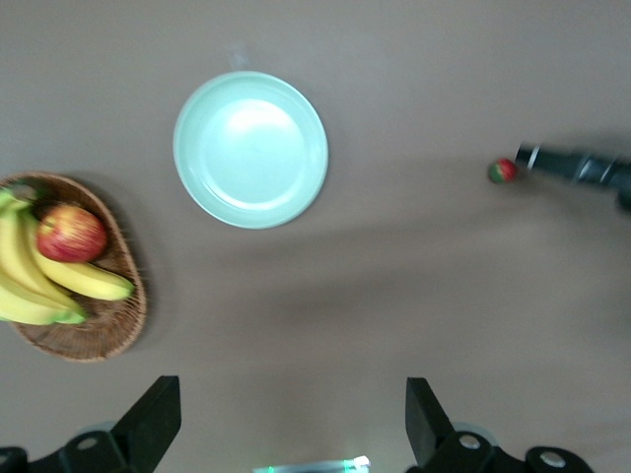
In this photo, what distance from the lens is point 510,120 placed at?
50.7 centimetres

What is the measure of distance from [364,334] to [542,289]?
27.7 cm

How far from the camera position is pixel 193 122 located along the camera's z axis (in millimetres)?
497

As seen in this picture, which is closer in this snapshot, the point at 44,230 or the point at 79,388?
the point at 44,230

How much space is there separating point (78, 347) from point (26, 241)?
17.3 cm

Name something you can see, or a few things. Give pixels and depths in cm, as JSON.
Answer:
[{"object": "strawberry", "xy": [502, 172], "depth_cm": 52.4}, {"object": "plate", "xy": [251, 148], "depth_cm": 51.2}]

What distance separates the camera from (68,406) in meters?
0.613

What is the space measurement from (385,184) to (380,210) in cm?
3.7

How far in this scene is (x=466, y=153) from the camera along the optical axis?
518mm

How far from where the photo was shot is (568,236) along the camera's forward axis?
0.549 m

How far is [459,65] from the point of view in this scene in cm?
48.8

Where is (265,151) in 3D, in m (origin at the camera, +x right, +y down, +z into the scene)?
(-0.071, -0.120, 0.514)

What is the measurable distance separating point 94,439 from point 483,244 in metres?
0.543

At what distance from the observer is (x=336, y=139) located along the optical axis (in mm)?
517

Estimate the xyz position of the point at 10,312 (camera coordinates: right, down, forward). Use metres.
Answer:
(-0.371, 0.087, 0.456)

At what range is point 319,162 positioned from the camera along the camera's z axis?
0.508 m
